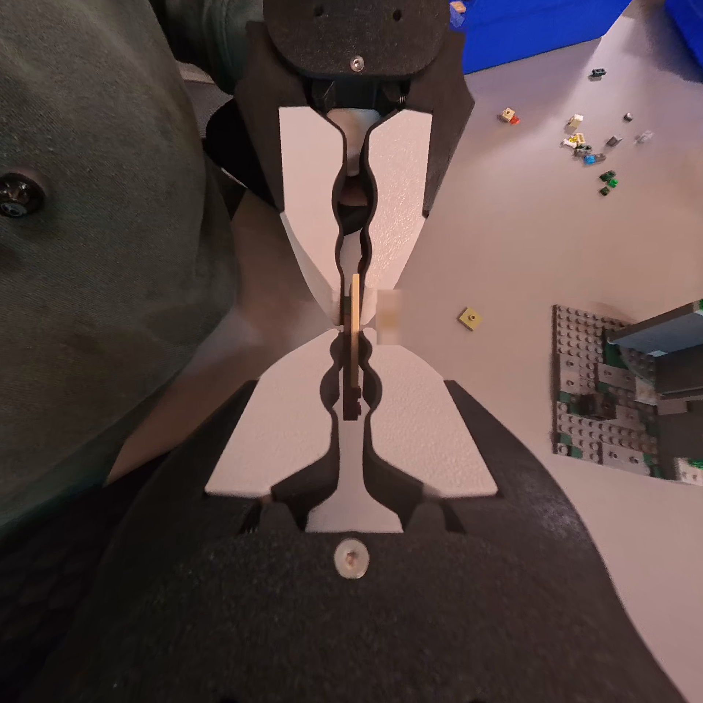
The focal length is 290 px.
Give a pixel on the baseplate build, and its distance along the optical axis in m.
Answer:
(593, 410), 0.216 m

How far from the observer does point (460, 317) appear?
0.25 metres

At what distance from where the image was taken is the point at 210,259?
213 millimetres

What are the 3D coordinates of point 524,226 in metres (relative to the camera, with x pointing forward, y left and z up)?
(0.289, -0.170, 0.122)

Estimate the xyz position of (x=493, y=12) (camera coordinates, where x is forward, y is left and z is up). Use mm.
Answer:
(294, -142, 337)

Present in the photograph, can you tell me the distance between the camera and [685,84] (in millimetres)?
391

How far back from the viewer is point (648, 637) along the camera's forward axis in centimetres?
19.0

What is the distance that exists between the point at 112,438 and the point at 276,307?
0.452 ft

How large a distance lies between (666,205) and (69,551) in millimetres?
580

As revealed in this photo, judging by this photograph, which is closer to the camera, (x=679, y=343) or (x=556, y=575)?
(x=556, y=575)

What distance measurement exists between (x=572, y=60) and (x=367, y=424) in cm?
57.3

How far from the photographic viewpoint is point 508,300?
0.26 meters

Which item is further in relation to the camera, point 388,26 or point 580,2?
point 580,2

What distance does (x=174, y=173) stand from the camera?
170 millimetres

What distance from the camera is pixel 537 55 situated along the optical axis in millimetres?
378

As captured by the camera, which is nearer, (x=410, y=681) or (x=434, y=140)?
(x=410, y=681)

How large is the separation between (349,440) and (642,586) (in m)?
0.22

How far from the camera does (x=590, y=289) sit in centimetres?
27.3
